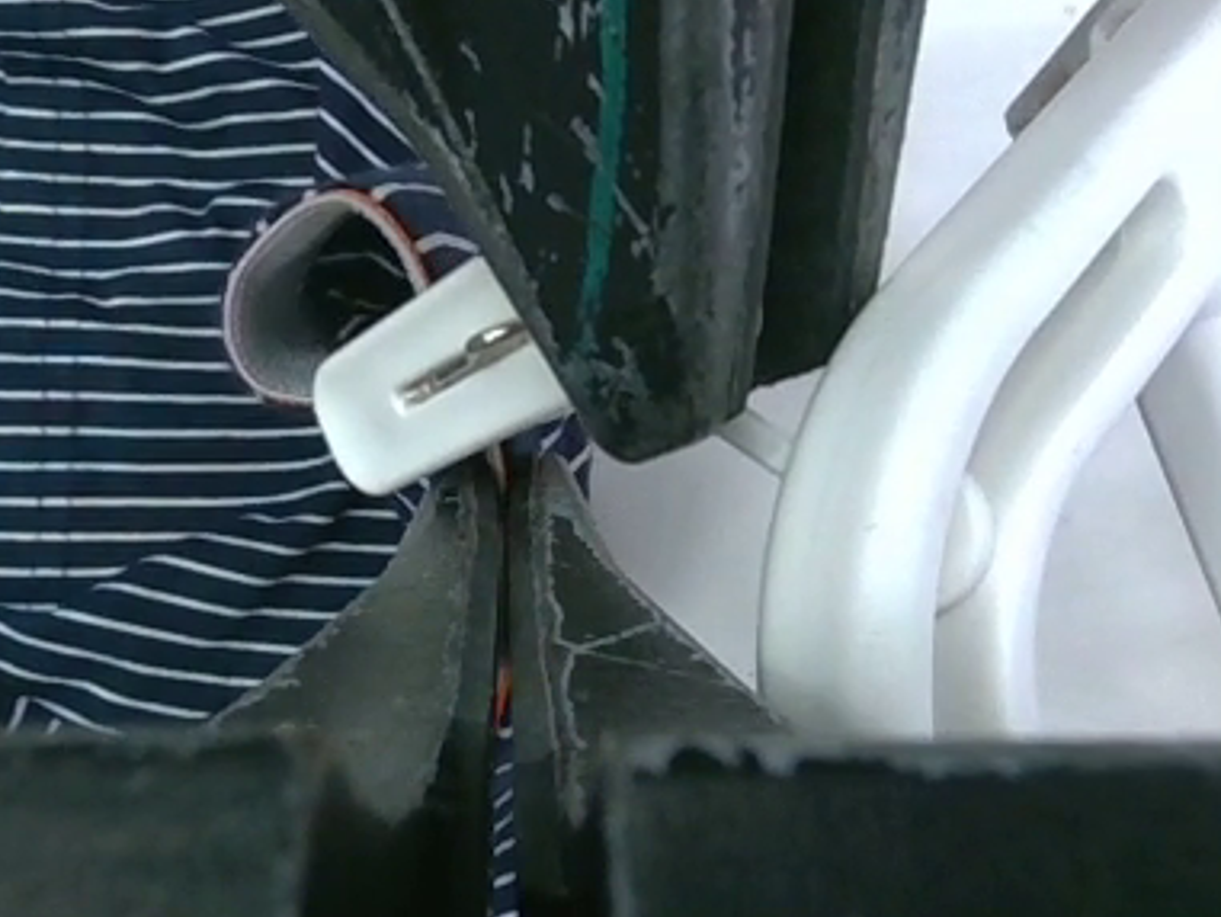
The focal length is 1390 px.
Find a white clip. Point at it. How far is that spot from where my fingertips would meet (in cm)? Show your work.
Where the fingertips would meet: pixel (504, 478), depth ≈ 15.0 cm
White clip: pixel (437, 383), depth ≈ 12.8 cm
Forward = object depth - fingertip depth = 12.8 - 15.0 = -2.2 cm
Right of the fingertips ≈ -0.6 cm
Down from the fingertips ≈ -1.1 cm
Distance = √(forward² + right² + down²) = √((-2.2)² + (-0.6)² + (-1.1)²) = 2.5 cm
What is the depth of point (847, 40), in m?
0.09
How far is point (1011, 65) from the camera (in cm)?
30.9
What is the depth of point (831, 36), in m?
0.09
